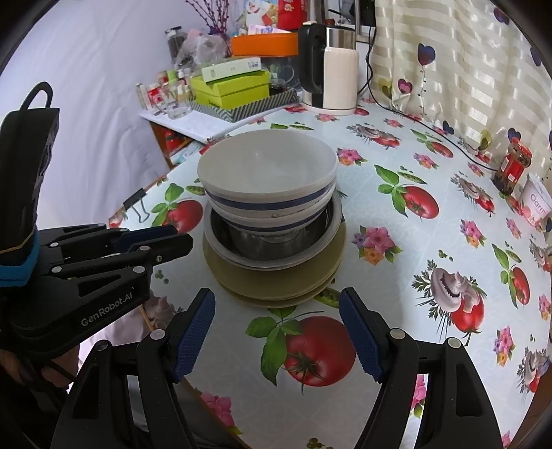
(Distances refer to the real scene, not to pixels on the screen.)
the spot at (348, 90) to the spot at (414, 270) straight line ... 433 millimetres
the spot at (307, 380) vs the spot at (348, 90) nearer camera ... the spot at (307, 380)
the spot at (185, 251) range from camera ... 156 millimetres
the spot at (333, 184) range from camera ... 147 millimetres
